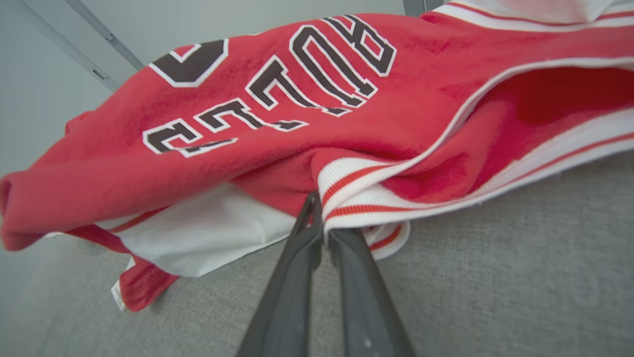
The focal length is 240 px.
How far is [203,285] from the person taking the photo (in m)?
0.156

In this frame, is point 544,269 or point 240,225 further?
point 240,225

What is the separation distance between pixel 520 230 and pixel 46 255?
0.547 m

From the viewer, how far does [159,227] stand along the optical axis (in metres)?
0.131

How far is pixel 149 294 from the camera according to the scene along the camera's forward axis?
6.21 inches

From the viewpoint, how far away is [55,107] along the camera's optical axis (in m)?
0.612

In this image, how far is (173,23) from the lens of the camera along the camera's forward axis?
0.699 metres

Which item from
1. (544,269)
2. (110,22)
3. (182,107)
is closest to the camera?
(544,269)

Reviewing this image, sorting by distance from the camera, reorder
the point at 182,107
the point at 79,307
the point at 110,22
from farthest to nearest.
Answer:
1. the point at 110,22
2. the point at 79,307
3. the point at 182,107

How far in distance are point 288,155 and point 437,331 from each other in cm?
9.2

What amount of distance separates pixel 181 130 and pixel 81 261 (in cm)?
25.8

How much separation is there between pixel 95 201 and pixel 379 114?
13.6cm

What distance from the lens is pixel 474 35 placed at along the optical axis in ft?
0.495

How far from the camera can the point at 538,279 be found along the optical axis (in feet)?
0.282

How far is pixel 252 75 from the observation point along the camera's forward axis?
143 millimetres

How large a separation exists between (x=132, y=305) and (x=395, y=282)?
0.164 metres

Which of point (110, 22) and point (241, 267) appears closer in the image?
point (241, 267)

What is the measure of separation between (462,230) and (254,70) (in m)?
0.138

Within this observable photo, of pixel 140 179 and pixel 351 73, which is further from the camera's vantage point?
pixel 351 73

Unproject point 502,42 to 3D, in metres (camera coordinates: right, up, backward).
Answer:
(0.110, 0.080, -0.141)

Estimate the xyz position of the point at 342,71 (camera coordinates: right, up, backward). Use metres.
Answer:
(0.015, 0.066, -0.153)

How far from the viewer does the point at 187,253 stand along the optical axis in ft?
0.464

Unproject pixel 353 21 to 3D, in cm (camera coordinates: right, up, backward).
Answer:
(2.4, 10.3, -16.1)
